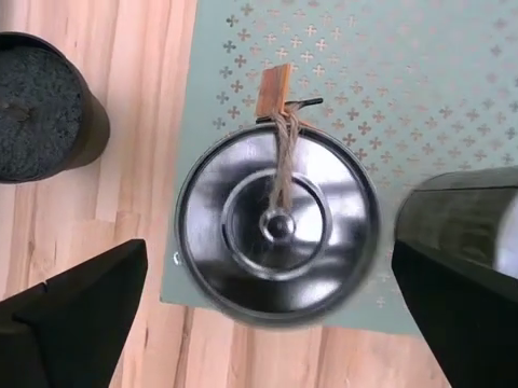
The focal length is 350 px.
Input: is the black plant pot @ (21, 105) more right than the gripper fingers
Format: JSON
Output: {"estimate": false}
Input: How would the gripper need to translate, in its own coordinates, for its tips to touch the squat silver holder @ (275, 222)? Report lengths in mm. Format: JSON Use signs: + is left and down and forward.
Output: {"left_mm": -2, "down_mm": -3, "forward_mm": 19}
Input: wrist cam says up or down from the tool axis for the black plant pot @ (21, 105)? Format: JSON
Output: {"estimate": "up"}
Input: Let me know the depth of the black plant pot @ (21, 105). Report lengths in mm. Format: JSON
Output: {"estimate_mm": 280}
